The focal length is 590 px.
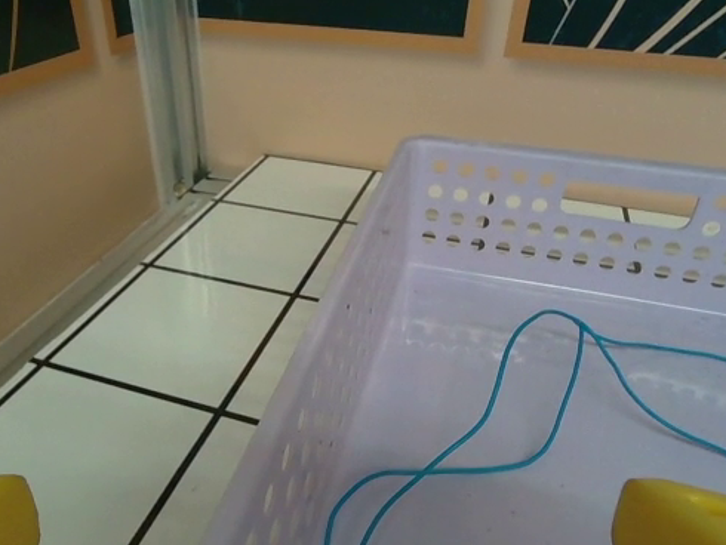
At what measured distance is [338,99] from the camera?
0.490 meters

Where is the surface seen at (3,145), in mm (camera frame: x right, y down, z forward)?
(-220, -78, 343)

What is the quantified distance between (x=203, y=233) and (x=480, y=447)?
24.3 cm

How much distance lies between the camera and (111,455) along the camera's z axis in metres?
0.237

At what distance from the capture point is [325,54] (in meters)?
0.474

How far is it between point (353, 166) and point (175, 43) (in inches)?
7.04

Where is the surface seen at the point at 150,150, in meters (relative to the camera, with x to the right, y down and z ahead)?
(-0.184, -0.106, 0.498)

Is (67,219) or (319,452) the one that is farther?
(67,219)

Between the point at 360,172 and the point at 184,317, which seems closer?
the point at 184,317

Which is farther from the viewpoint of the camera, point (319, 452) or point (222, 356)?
point (222, 356)

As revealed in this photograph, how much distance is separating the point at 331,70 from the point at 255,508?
1.332 feet

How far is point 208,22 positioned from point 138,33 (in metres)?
0.058

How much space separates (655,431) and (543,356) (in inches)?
2.43

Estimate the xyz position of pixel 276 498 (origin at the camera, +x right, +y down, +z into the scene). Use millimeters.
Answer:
(-24, 61, 155)

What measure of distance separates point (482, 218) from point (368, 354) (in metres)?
0.124

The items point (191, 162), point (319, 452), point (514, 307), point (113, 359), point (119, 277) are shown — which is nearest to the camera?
point (319, 452)

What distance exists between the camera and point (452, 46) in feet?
1.473

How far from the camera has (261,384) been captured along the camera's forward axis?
281 mm

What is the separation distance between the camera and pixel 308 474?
19.1cm

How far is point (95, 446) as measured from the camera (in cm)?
24.0

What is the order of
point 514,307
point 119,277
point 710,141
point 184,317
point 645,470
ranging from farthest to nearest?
point 710,141 > point 119,277 > point 514,307 > point 184,317 > point 645,470

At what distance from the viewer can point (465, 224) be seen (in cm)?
35.6

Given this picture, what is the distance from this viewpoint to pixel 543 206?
0.347 m
